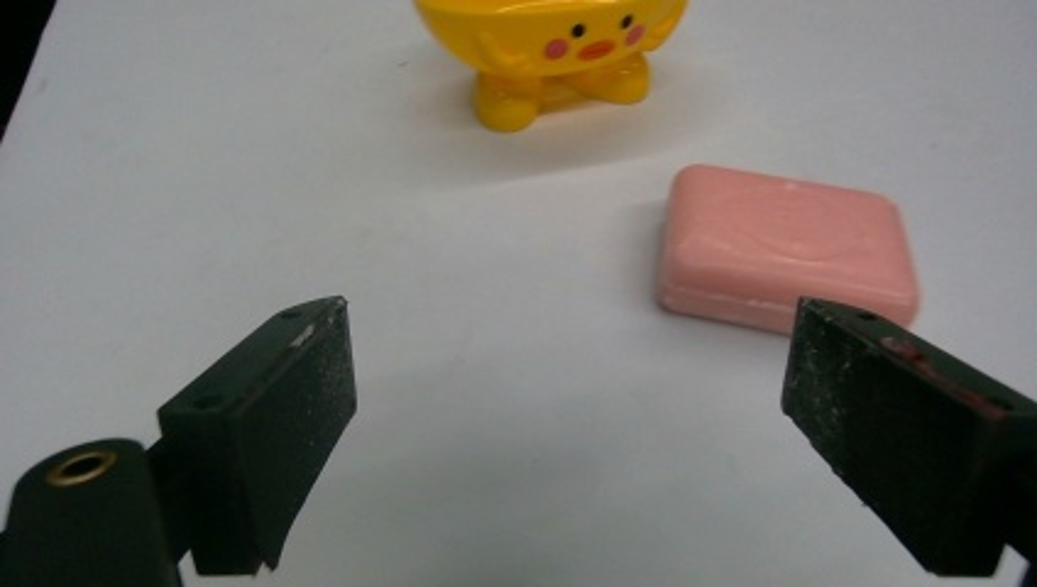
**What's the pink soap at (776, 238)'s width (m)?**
approximately 0.074 m

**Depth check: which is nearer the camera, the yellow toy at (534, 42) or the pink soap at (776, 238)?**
the pink soap

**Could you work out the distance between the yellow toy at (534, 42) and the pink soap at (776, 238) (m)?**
approximately 0.114 m

